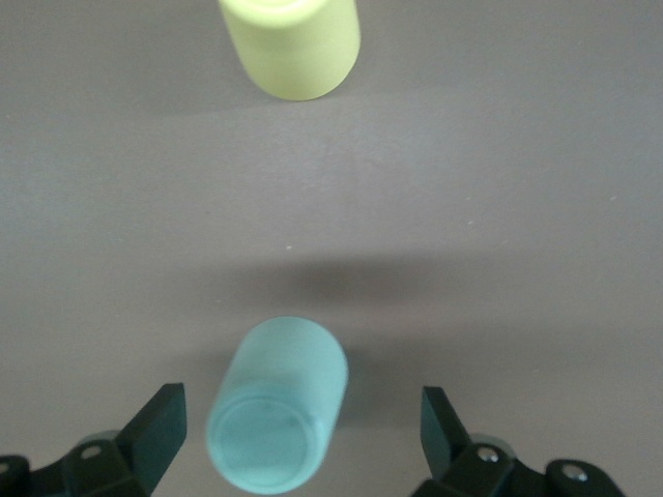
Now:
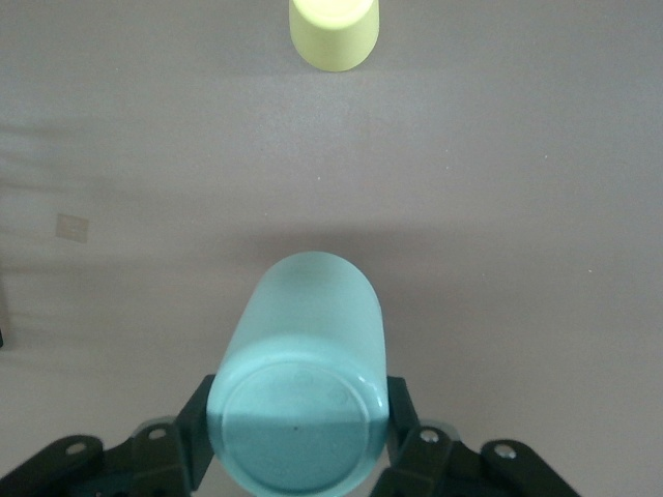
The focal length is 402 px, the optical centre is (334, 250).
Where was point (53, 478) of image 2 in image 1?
on the gripper
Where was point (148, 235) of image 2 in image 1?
[59, 337]
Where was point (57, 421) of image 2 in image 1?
out of view
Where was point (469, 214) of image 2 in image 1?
[508, 286]
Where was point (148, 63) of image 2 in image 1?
[50, 106]
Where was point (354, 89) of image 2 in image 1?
[331, 122]
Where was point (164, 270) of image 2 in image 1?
[82, 385]
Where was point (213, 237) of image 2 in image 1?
[148, 336]
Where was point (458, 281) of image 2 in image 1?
[499, 382]
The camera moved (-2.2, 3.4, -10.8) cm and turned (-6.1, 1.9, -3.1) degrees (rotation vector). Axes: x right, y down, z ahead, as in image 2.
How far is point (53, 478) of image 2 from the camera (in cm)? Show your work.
Same point in image 1: it moves with the camera, so can't triangulate
Depth by eye: about 9.5 cm
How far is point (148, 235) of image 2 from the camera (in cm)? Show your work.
Same point in image 1: (59, 337)
Lens distortion: small
With the camera's turn undone = (59, 337) rotated by (6.1, -1.9, 3.1) degrees = (40, 279)
Disparity in x = 40 - 148 = -108 px
Pixels from centre = 40 - 334 = -294 px
Depth = (focal length * move right - pixels from centre * move ahead) / disparity = (402 * (-2.2) - (-294) * (-10.8)) / (-108) = (-884.4 - 3175.2) / (-108) = -4059.6 / (-108) = 37.6 cm
